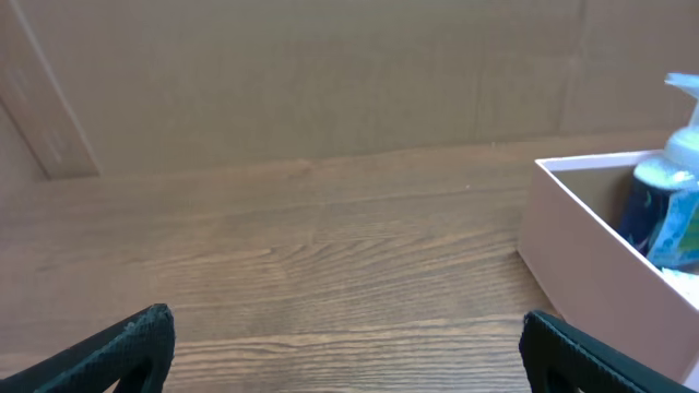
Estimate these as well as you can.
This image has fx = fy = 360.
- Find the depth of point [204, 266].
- About 388 millimeters.
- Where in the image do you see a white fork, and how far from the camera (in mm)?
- White fork not found.
